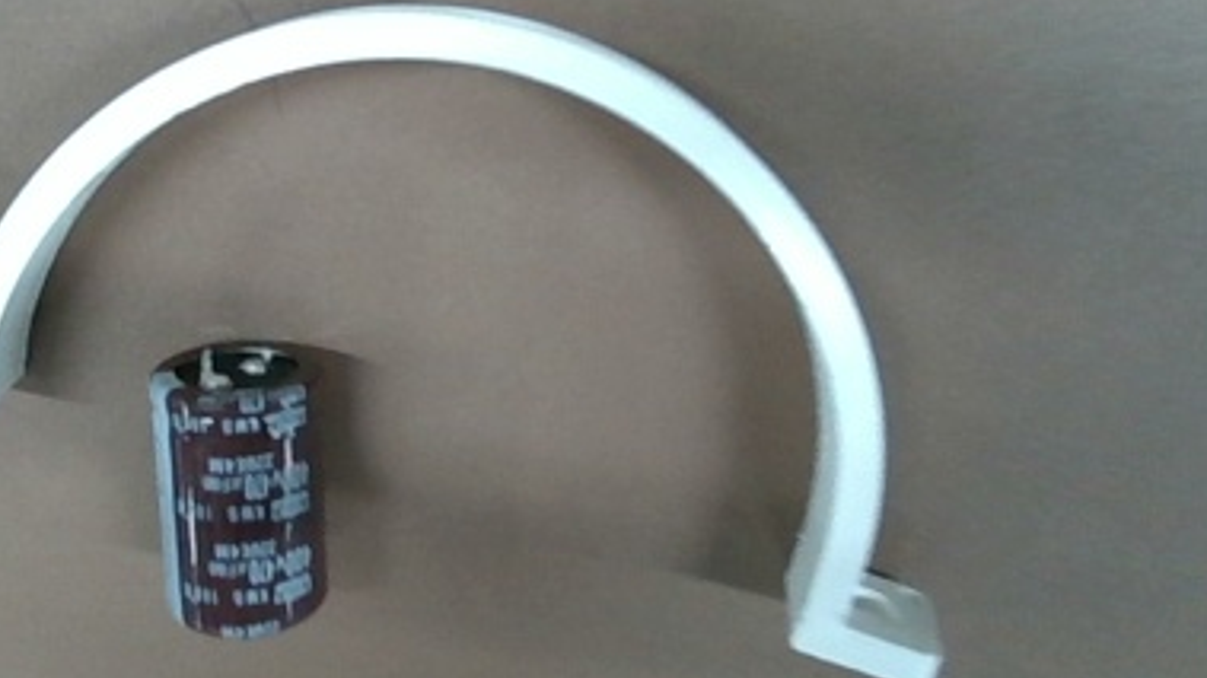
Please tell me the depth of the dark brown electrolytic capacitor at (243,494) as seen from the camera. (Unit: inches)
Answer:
Roughly 8.3 inches from the viewpoint.
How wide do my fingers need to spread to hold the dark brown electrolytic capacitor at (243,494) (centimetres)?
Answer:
Maybe 2.7 centimetres.
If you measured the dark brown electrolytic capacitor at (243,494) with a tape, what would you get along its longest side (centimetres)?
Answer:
It comes to about 5.3 centimetres.
